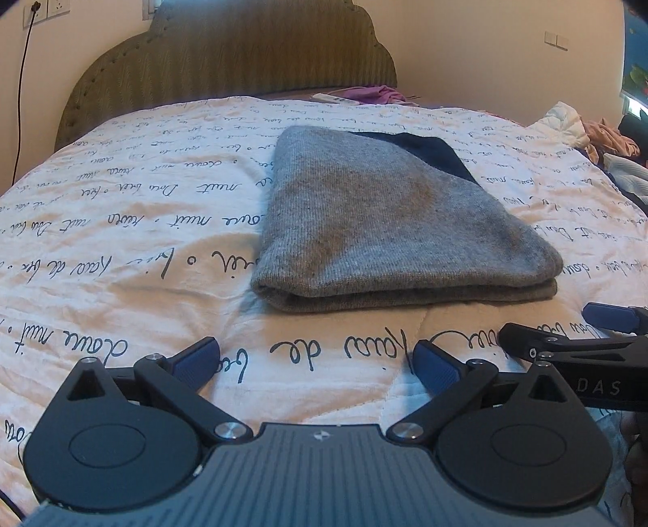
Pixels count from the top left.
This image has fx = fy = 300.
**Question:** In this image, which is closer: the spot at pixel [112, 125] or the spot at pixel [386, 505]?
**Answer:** The spot at pixel [386, 505] is closer.

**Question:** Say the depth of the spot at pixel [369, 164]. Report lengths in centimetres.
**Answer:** Its depth is about 22.9 cm.

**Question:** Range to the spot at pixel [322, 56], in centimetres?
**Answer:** Close to 126.8 cm.

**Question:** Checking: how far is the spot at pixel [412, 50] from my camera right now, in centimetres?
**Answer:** Somewhere near 171.9 cm.

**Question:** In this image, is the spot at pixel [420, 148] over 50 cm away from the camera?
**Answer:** no

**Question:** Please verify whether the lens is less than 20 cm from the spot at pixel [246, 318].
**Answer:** yes

